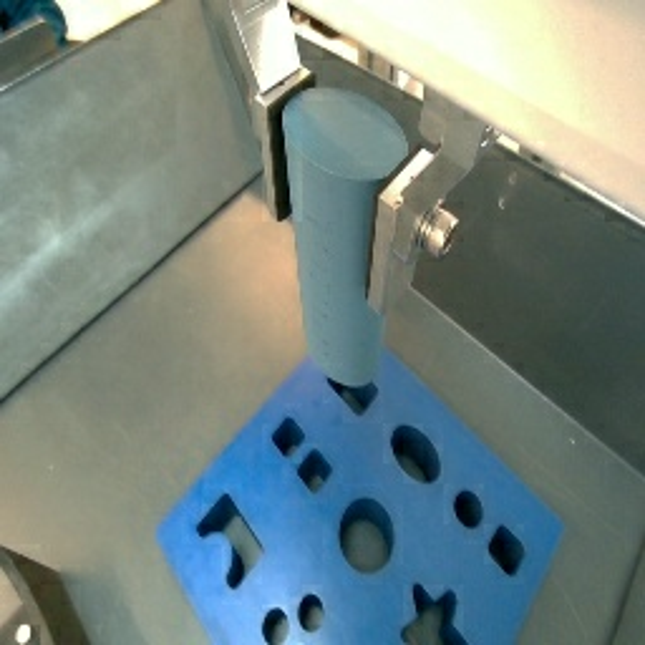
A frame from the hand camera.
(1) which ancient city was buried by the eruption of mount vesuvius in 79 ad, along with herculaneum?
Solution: pompeii
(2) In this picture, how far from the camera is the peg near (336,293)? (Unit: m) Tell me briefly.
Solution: From the viewpoint of this photo, the peg near (336,293) is 0.143 m away.
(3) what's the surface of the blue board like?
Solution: it's smooth and plain blue with a bunch of differently shaped holes cut through it.
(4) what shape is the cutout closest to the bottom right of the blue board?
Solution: a star
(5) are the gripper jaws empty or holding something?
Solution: holding something
